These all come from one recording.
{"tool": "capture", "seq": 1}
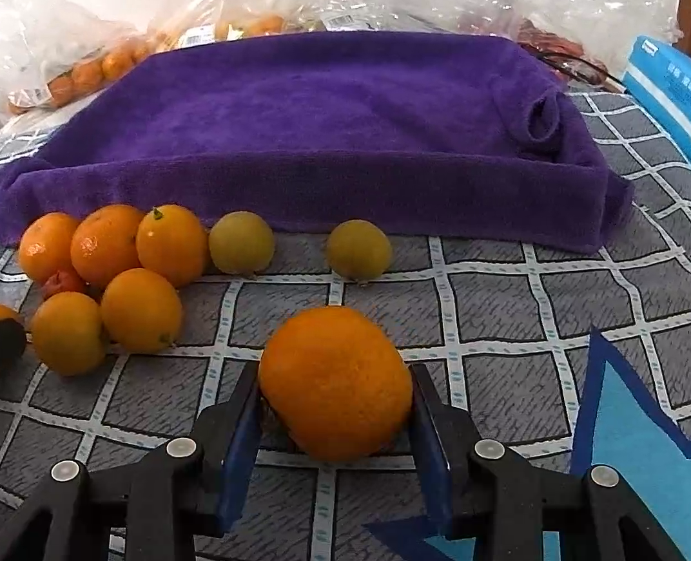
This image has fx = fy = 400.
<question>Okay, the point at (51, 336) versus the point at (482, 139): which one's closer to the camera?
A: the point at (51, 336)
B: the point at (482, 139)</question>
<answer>A</answer>
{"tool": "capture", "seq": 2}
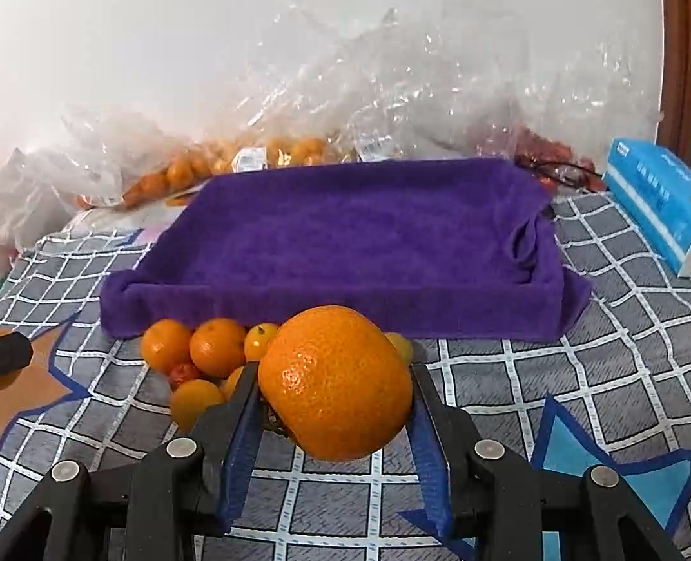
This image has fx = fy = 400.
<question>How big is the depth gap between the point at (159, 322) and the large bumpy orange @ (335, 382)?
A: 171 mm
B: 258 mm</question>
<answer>A</answer>
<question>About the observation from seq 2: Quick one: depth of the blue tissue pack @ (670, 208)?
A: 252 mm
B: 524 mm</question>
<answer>A</answer>
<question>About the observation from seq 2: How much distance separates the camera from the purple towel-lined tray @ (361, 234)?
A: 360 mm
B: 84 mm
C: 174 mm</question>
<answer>A</answer>
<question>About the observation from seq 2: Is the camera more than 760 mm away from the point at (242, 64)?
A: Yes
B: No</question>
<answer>B</answer>
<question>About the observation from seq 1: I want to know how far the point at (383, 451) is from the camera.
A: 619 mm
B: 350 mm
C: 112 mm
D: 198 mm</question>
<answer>C</answer>
